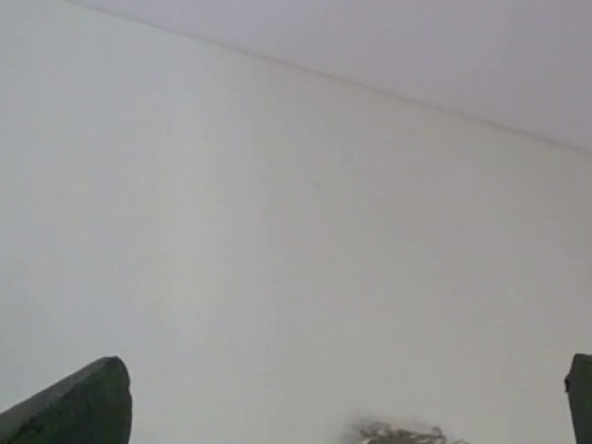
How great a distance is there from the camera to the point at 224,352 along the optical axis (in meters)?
0.503

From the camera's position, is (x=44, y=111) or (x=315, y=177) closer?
(x=44, y=111)

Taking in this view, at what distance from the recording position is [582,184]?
843 mm

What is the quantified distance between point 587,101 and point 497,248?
0.265 meters

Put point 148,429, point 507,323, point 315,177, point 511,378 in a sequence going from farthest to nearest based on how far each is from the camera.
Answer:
1. point 315,177
2. point 507,323
3. point 511,378
4. point 148,429

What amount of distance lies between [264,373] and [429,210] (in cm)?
26.9

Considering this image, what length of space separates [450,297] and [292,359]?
6.80 inches

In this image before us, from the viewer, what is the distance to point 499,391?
0.568 meters

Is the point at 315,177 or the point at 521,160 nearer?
the point at 315,177

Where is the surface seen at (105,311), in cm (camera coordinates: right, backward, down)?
(-12.2, -49.4, 5.9)

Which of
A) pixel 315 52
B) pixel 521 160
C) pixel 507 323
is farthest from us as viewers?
pixel 521 160

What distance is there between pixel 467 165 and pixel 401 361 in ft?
0.967

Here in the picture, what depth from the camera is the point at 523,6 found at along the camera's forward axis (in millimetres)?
757

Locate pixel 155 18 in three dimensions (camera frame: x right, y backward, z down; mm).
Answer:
(-130, -738, -191)

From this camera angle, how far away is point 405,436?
1.620 feet

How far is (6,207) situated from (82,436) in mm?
437

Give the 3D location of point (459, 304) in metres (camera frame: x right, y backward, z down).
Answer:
(0.138, -0.621, 0.070)

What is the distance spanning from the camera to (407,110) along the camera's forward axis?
808mm

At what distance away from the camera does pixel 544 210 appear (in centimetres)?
77.2

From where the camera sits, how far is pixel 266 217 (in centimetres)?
61.2

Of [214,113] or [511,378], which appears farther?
[214,113]

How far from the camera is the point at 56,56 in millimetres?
657

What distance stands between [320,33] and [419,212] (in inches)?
8.29
